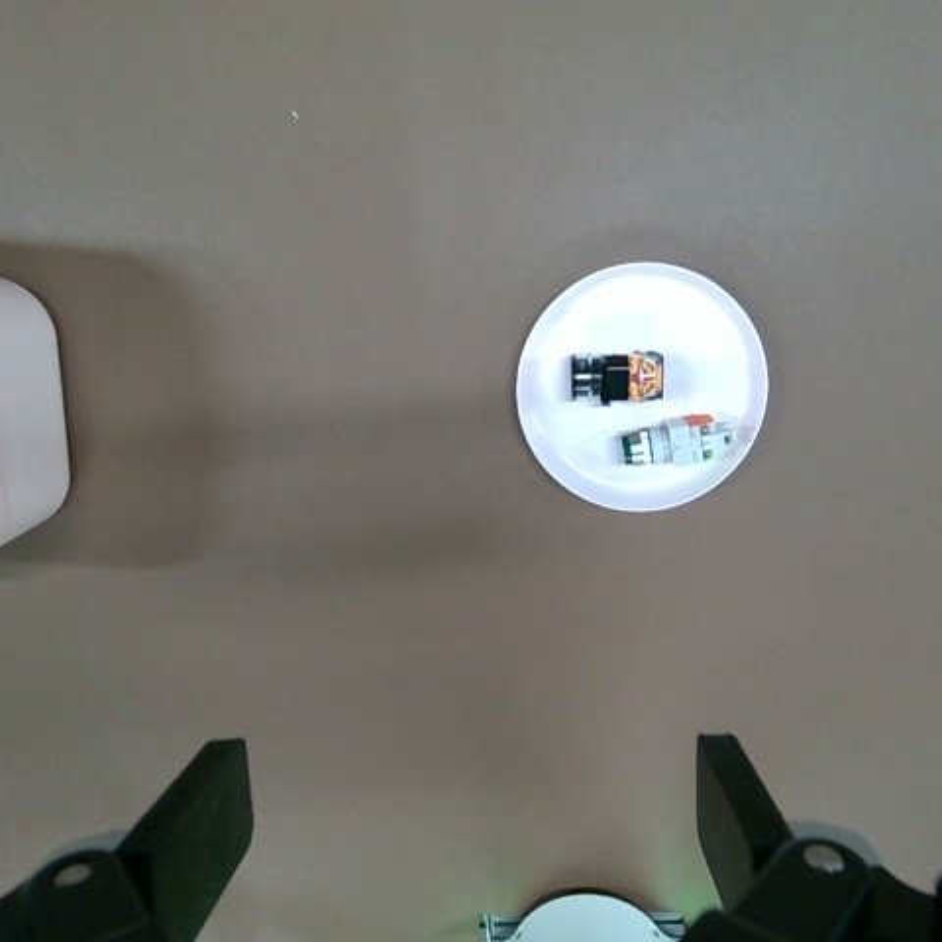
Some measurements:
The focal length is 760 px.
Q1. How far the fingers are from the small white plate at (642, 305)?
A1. It's 447 mm.

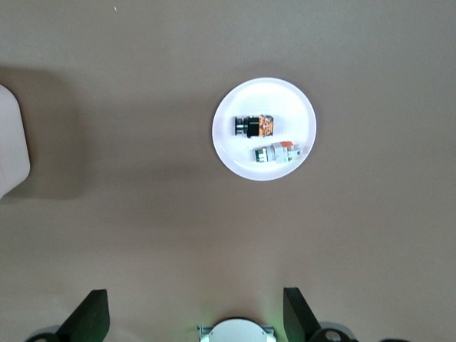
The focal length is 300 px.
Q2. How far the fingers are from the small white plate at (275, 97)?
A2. It's 433 mm.

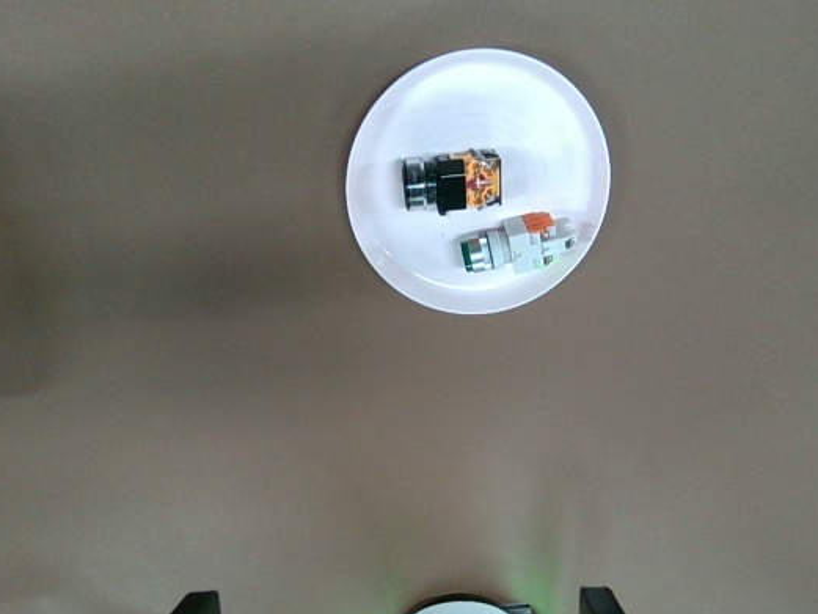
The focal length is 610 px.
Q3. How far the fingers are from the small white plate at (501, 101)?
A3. It's 347 mm.

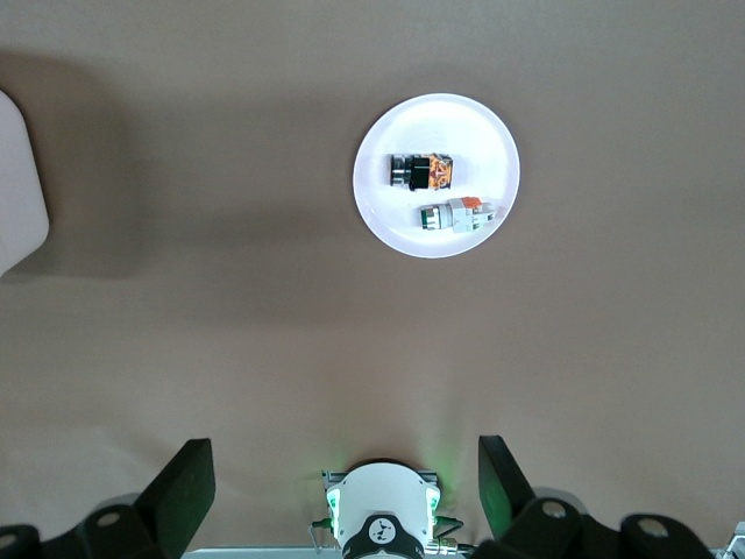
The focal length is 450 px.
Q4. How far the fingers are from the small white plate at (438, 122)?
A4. It's 403 mm.

